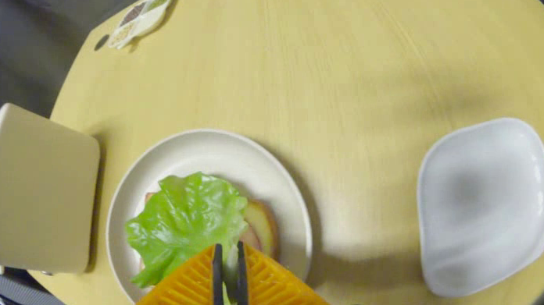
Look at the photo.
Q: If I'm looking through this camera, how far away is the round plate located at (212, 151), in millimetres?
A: 232 mm
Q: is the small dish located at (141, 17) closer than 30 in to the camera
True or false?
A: true
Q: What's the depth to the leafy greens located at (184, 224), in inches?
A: 7.1 in
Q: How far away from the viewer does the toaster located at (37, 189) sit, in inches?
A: 7.7 in
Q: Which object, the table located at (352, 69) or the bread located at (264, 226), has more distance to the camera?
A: the table
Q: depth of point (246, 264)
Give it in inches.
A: 4.7 in
